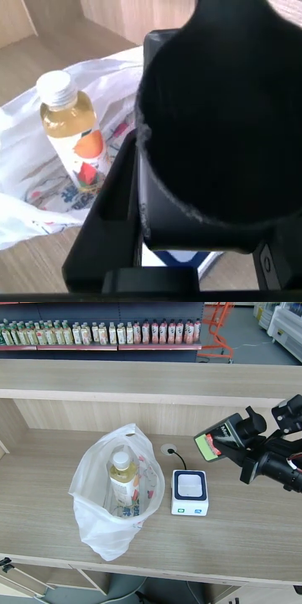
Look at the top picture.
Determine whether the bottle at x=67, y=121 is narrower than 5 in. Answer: Yep
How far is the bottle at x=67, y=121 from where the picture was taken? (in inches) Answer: In camera coordinates, the bottle at x=67, y=121 has a depth of 12.1 in.
